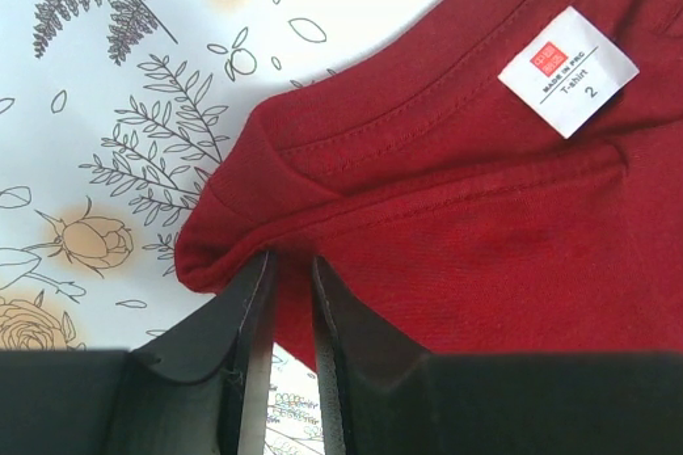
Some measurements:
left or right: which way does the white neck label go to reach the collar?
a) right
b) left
b
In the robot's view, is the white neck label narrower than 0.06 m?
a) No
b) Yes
b
